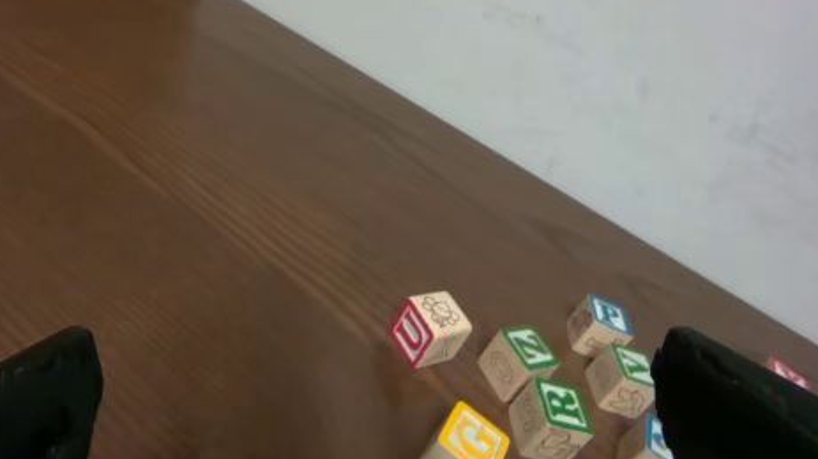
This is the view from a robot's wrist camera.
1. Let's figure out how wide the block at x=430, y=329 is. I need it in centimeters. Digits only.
4.2
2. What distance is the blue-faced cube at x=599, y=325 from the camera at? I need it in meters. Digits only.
0.389
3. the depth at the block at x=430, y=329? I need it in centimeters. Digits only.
32.2
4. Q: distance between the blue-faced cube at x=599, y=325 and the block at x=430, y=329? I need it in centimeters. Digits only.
14.0
